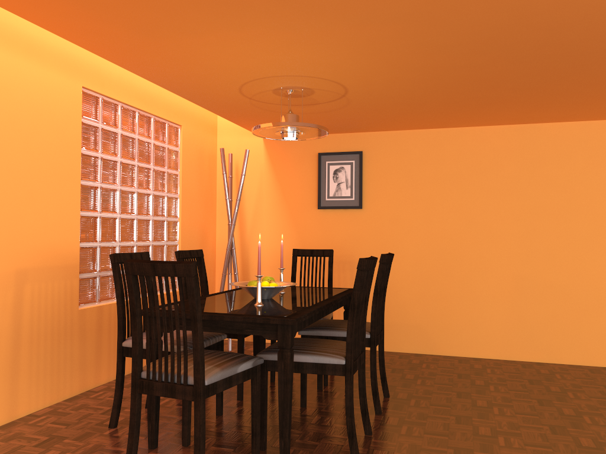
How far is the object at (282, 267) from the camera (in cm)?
289.1
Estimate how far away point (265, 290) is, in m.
2.58
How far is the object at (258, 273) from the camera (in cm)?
234.9
